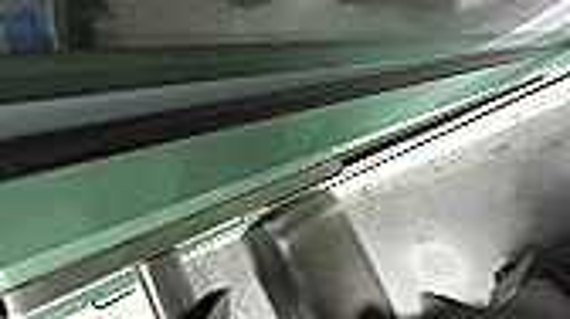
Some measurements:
What's the depth to the blurred metal handle at [317, 256] (inches)?
5.0 inches.
Next, the distance between pixel [147, 117] and the blurred metal handle at [317, 256]. I need it in inches.
3.3 inches.
Pixel [198, 174] is how far from the camera (inches)?
5.1 inches.
